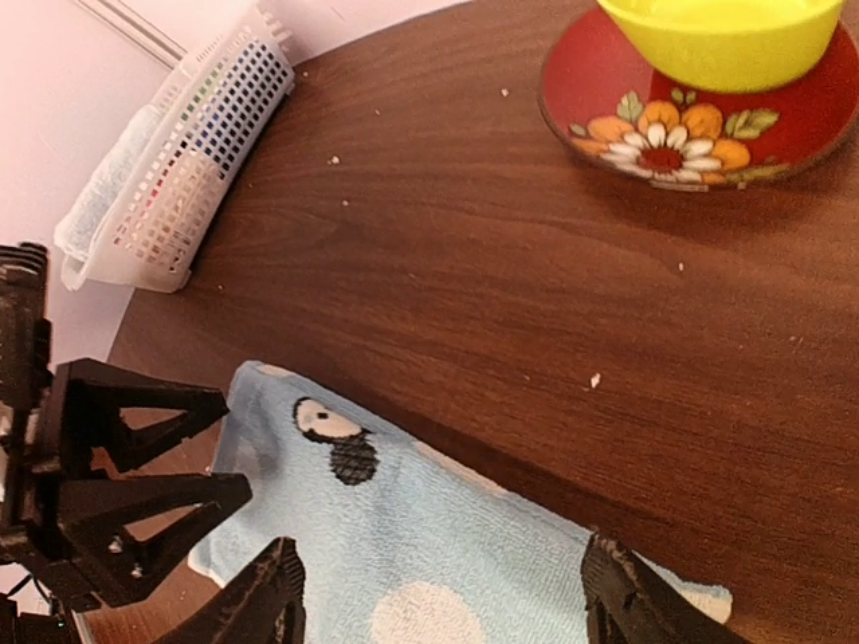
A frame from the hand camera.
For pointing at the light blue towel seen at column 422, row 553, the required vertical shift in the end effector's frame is down.
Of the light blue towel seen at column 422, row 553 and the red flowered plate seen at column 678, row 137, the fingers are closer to the light blue towel.
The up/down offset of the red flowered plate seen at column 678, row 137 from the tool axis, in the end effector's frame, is 3.6 inches up.
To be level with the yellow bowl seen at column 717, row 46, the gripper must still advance 3.2 inches.
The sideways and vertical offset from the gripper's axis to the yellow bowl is 3.7 inches right and 5.0 inches up.
